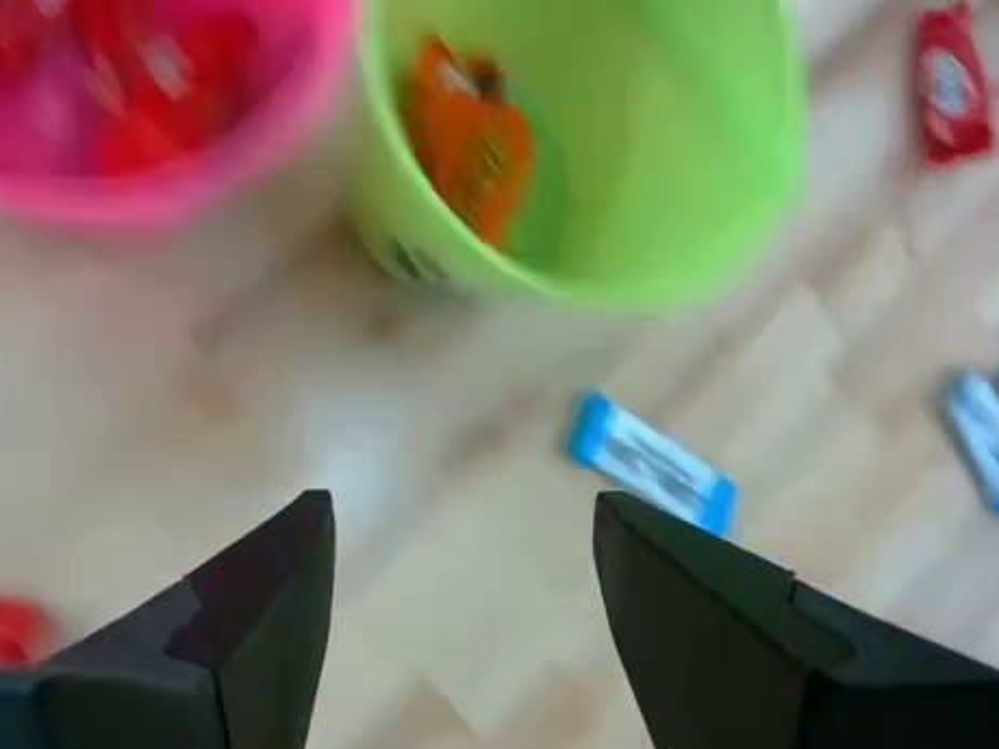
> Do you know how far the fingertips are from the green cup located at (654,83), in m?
0.234 meters
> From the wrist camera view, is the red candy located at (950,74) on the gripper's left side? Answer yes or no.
no
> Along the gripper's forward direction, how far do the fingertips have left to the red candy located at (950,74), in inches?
12.9 inches
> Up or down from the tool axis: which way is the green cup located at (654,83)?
up
